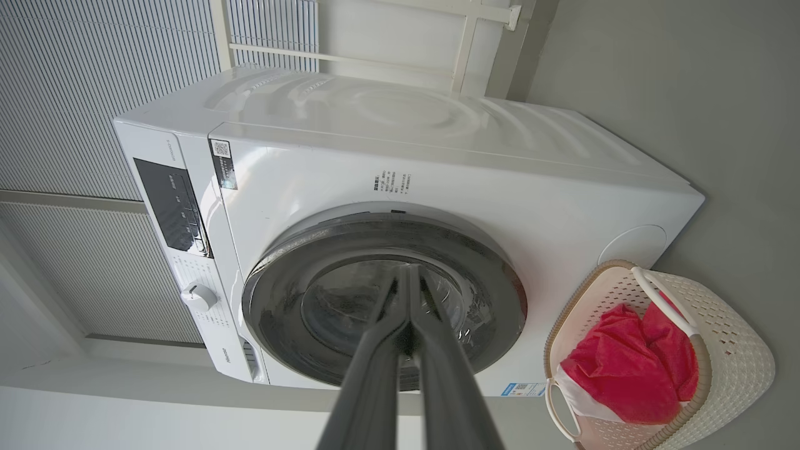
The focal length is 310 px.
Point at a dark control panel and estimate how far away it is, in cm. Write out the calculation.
Position in the image: (172, 212)
Opposite edges: (159, 164), (194, 254)
Span in pixels = sqrt((194 - 159)**2 + (254 - 164)**2) = 97 px
Actual span ~ 14.9 cm
Depth = focal length * actual span / span in pixels = 310 * 14.9 / 97 = 47.6 cm
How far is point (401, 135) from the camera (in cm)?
46.1
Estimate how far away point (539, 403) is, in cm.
87.0
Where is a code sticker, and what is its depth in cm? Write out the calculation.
Position in the image: (222, 164)
Opposite edges: (218, 140), (227, 189)
Span in pixels = sqrt((227 - 218)**2 + (189 - 140)**2) = 50 px
Actual span ~ 6.6 cm
Depth = focal length * actual span / span in pixels = 310 * 6.6 / 50 = 40.9 cm
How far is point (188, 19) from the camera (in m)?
1.133
